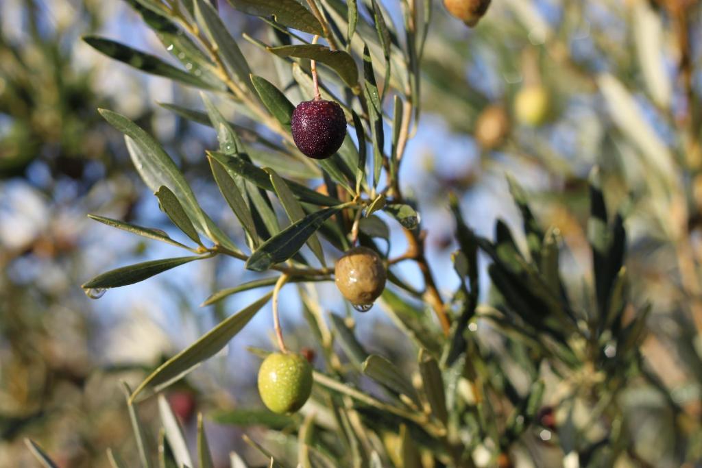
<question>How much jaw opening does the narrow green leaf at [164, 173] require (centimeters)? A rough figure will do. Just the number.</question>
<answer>1</answer>
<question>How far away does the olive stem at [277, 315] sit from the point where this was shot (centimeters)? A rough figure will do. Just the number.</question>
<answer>31</answer>
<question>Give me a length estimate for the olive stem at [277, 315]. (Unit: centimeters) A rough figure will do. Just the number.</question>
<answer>2</answer>
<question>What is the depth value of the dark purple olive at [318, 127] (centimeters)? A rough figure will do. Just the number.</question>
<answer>27</answer>
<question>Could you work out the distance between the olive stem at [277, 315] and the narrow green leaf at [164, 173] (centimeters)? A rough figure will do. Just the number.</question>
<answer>5</answer>
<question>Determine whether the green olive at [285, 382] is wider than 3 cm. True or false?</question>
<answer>false</answer>
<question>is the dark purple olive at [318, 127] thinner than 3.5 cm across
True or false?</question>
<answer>true</answer>
